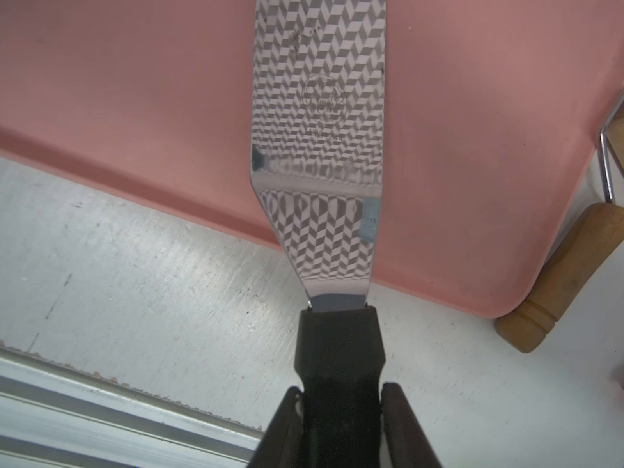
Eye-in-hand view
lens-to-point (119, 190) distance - 118 millimeters
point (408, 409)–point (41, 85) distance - 174 millimeters
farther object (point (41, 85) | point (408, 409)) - point (41, 85)
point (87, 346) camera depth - 140 millimeters
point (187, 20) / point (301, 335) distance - 127 millimeters
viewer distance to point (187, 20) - 114 millimeters
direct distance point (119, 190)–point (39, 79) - 46 millimeters
